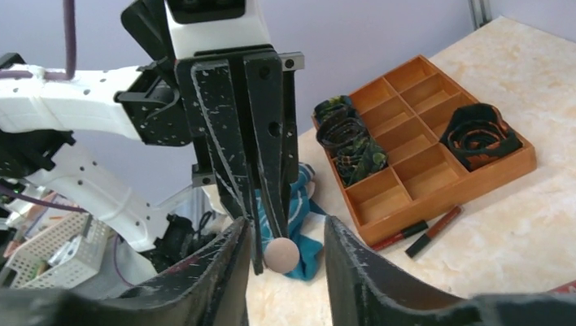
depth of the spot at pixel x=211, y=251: 4.0 inches
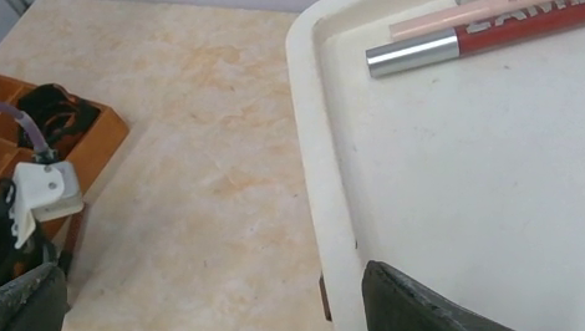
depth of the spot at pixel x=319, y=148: 9.5 inches
